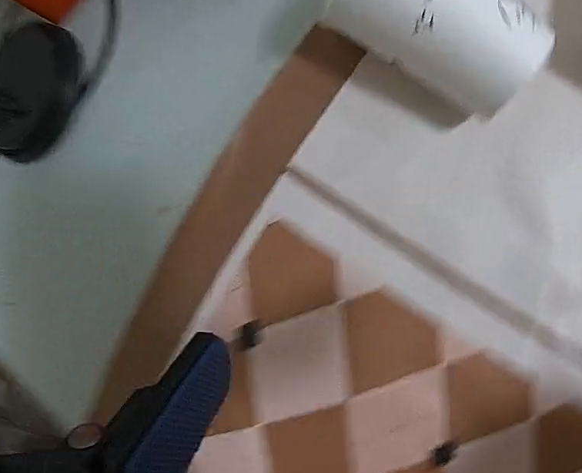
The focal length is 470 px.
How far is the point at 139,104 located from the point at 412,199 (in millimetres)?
168

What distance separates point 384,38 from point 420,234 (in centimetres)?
9.9

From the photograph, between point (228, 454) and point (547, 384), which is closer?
point (547, 384)

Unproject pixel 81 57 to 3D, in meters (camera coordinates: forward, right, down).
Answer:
(0.274, -0.144, -0.109)

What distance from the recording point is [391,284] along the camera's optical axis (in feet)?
0.773

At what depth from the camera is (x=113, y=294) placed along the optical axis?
0.890ft

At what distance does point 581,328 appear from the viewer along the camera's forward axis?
215 millimetres

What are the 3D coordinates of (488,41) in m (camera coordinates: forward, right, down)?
(0.168, 0.077, -0.079)

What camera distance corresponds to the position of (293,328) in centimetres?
24.7

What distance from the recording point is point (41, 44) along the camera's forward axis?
25.3 cm

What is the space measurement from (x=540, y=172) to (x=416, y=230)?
0.237 feet

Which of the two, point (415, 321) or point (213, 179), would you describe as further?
point (213, 179)

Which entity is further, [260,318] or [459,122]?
[260,318]

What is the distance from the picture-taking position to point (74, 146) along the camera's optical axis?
0.278 metres

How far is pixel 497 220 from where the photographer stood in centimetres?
22.3

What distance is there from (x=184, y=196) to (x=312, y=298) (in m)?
0.089

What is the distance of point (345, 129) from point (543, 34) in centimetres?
11.0

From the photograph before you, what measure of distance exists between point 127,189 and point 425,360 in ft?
0.628

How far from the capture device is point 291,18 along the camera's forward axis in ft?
0.804

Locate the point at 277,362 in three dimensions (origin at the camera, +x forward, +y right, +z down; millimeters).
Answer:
(249, -9, 67)

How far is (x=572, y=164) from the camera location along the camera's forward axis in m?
0.213
